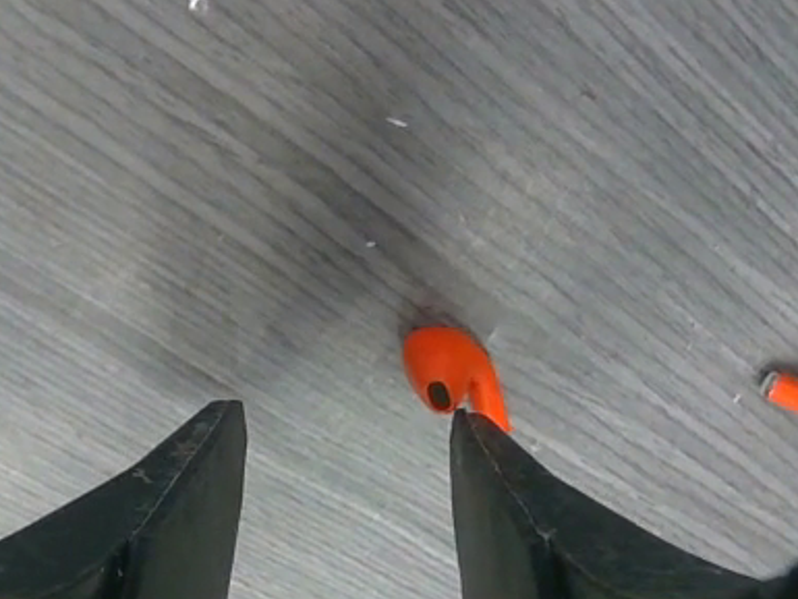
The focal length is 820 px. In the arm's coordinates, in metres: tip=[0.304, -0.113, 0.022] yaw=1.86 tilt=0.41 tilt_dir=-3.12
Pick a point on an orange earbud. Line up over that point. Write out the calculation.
Orange earbud: at (448, 367)
Going straight down, the gripper lands at: (337, 392)
Gap right in the picture ≈ 0.020 m
Gap up in the picture ≈ 0.011 m
Picture right, in the arm's axes = (cos(yaw), sin(yaw)) = (cos(1.86), sin(1.86)) = (-0.285, 0.958)
Picture up, in the arm's axes = (-sin(yaw), cos(yaw)) = (-0.958, -0.285)
Move = gap right * picture right + gap up * picture up = 0.020 * (-0.285, 0.958) + 0.011 * (-0.958, -0.285) = (-0.016, 0.016) m
New position = tip + move = (0.304, -0.113) + (-0.016, 0.016) = (0.288, -0.097) m
Distance to move = sqrt((-0.016)^2 + 0.016^2) = 0.023 m
Lined up to begin with (within 0.02 m)? 0.023 >= 0.02, so no
